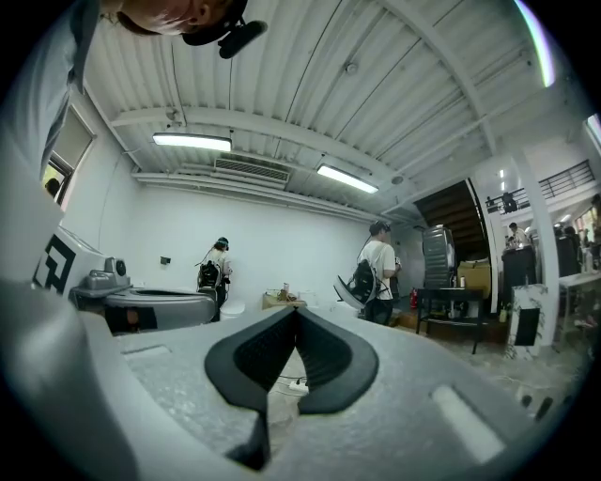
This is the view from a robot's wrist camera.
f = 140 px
<question>Which is at a greater distance from the camera, pixel [330, 216] or pixel [344, 156]?</question>
<answer>pixel [330, 216]</answer>
<question>How far from the camera would you say pixel [361, 150] is (feet)?</question>
<answer>about 6.1 ft</answer>
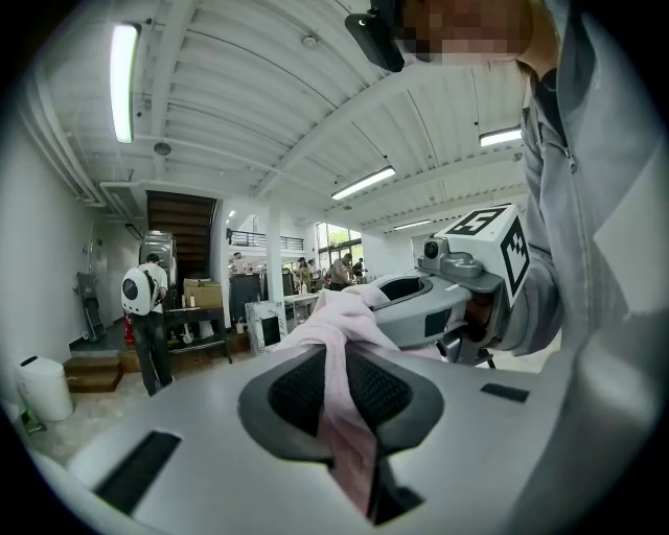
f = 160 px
<question>Which is at a greater distance from the camera, pixel [442, 215] or pixel [429, 143]?</question>
<answer>pixel [442, 215]</answer>
<question>How far from the camera would you say pixel [347, 159] is (feet)?</question>
<answer>about 7.0 ft</answer>
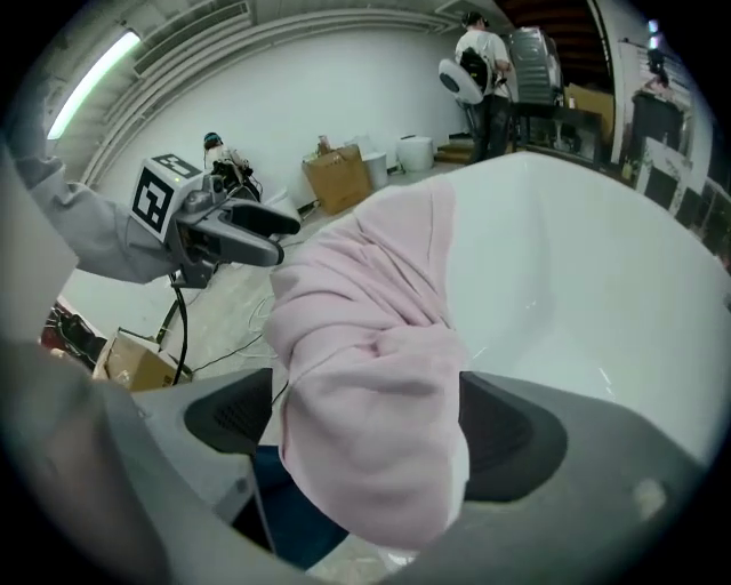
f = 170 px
<question>Which is at a greater distance from the camera, pixel [247, 337] or pixel [235, 313]?</question>
<answer>pixel [235, 313]</answer>
<question>How far from the camera would you say pixel [259, 229] is (feet)?</question>
<answer>about 0.7 ft</answer>
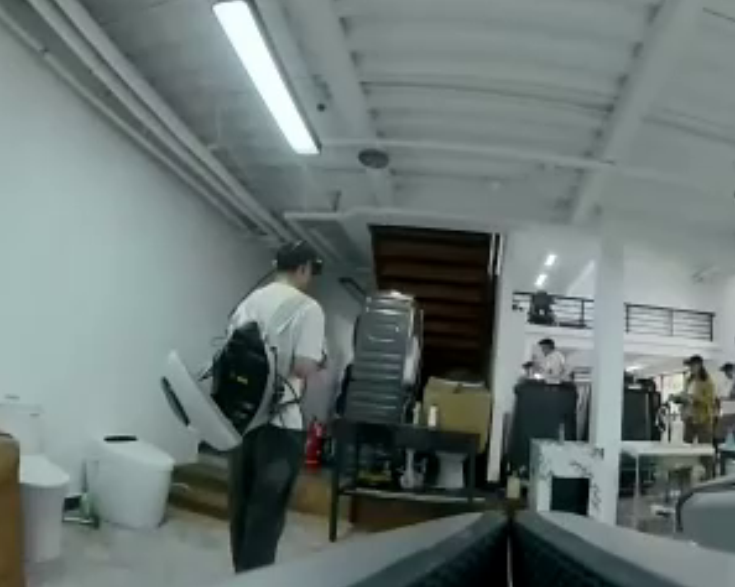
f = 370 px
<question>Which is at a greater distance from the camera, pixel [360, 229] or pixel [191, 85]?</question>
<answer>pixel [360, 229]</answer>
<question>How far from the camera would you say pixel [637, 325] is (feet)?</question>
<answer>about 13.1 ft</answer>
